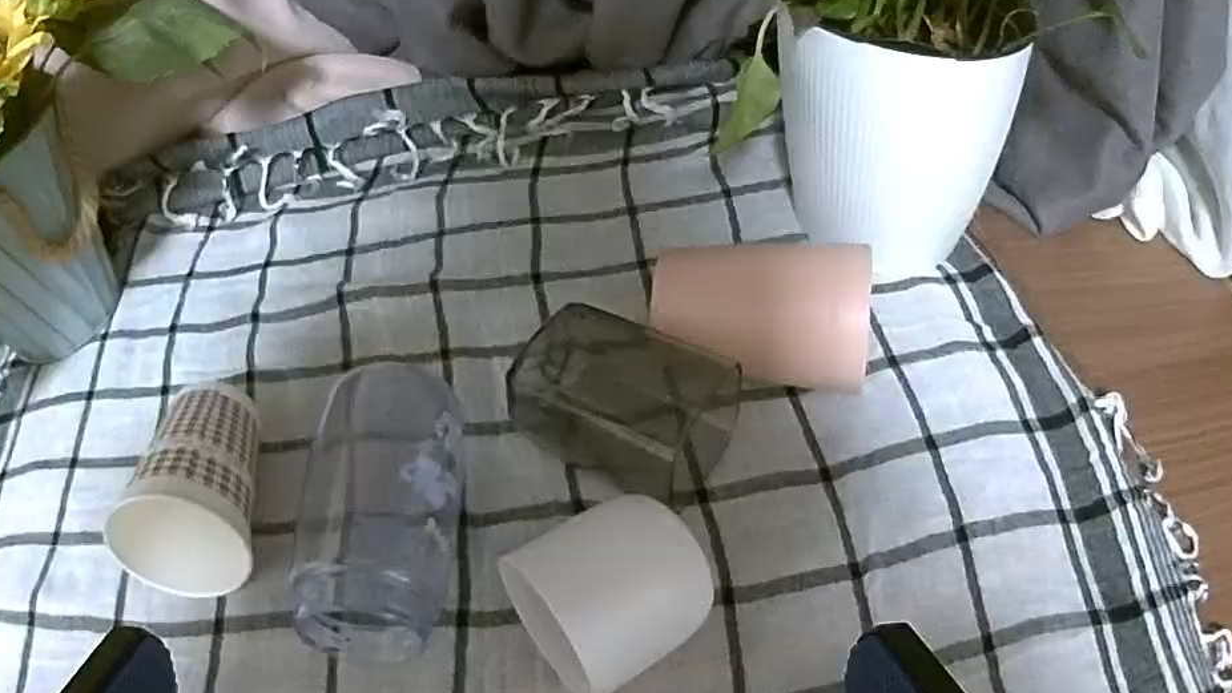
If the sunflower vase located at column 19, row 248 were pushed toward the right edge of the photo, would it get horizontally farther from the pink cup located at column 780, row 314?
no

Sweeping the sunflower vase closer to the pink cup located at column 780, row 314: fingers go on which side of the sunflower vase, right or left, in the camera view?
left

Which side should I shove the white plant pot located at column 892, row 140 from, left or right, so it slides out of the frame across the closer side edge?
left

